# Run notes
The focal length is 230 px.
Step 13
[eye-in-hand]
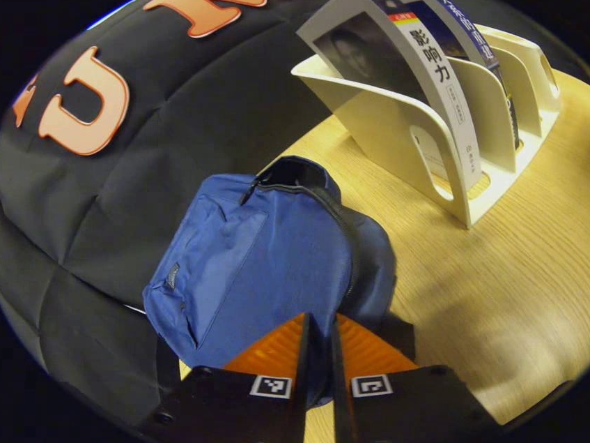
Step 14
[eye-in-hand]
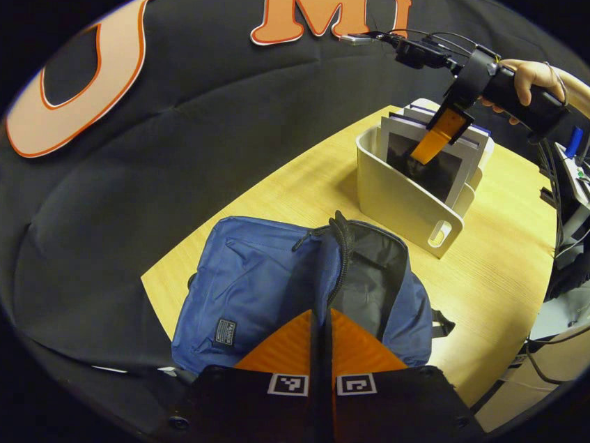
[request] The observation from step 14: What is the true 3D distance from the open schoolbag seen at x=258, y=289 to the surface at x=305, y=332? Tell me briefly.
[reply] Just about 20.3 cm.
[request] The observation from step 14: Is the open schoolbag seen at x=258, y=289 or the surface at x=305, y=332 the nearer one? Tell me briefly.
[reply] It's the surface at x=305, y=332.
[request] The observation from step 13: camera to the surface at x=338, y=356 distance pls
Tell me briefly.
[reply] 7.9 cm from the camera.
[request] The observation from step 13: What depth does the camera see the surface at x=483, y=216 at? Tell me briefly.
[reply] Close to 18.3 cm.
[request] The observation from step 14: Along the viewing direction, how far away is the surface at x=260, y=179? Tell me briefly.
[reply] It's roughly 52.4 cm from the lens.
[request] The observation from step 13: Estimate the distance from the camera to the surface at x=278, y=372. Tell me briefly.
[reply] It's 6.9 cm away.
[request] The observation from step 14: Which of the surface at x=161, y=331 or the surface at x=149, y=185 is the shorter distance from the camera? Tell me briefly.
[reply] The surface at x=149, y=185.
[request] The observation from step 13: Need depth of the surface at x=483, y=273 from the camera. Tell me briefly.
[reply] Close to 15.9 cm.
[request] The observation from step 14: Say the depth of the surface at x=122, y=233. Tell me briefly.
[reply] It's roughly 31.9 cm from the lens.
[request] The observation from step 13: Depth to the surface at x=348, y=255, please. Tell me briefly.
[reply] That's 13.5 cm.
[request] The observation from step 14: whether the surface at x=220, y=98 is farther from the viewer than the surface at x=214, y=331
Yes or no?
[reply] yes
